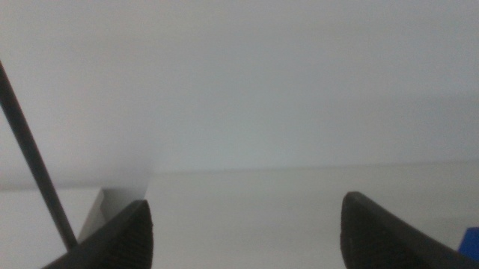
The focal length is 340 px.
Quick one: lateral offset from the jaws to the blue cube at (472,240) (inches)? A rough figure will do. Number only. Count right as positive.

+11

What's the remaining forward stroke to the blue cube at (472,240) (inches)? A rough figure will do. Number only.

9

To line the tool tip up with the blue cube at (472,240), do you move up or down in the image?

down

